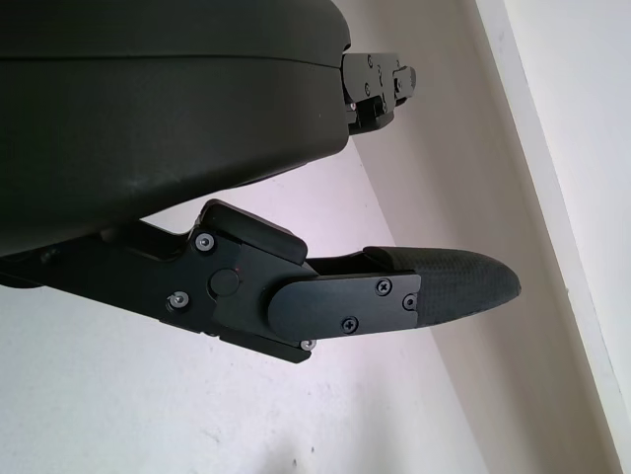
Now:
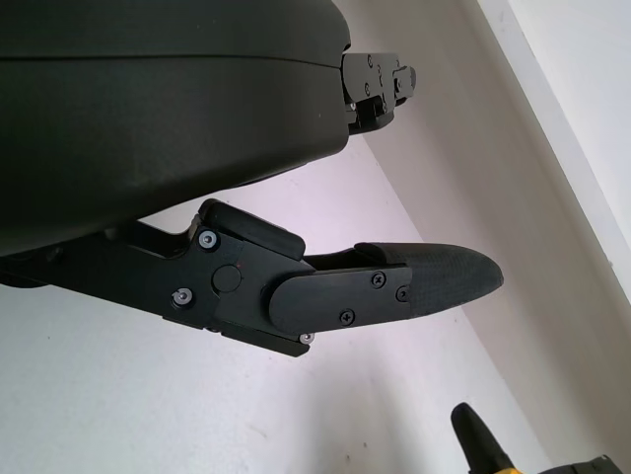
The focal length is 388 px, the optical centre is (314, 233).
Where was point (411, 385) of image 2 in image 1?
[365, 393]
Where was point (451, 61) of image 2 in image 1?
[448, 76]
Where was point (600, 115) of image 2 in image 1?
[580, 151]
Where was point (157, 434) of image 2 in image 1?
[112, 438]
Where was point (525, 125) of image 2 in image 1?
[509, 150]
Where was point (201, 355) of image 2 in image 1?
[164, 361]
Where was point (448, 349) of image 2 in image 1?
[405, 357]
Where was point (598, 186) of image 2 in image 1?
[568, 219]
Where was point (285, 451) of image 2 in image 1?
[235, 456]
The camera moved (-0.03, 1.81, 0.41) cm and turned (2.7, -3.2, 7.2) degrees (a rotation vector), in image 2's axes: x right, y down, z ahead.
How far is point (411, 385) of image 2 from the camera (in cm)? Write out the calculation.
Same point in image 1: (365, 393)
Lens distortion: small
Corrected for the turn = (365, 393) rotated by (-2.7, 3.2, -7.2) degrees = (410, 407)
Parallax in y = 407 - 385 = 22 px
Pixels from centre = 407 - 233 = 174 px
Depth = (focal length · move down - pixels from centre · move ahead) / parallax = (388 · 1.81 - 174 · 0.41) / 22 = (702.28 - 71.34) / 22 = 630.94 / 22 = 28.7 cm
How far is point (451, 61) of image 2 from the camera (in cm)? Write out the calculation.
Same point in image 1: (448, 76)
Lens distortion: small
Corrected for the turn = (448, 76) rotated by (-2.7, 3.2, -7.2) degrees = (450, 77)
Parallax in y = 77 - 61 = 16 px
Pixels from centre = 77 - 233 = -156 px
Depth = (focal length · move down - pixels from centre · move ahead) / parallax = (388 · 1.81 - (-156) · 0.41) / 16 = (702.28 - (-63.96)) / 16 = 766.24 / 16 = 47.9 cm
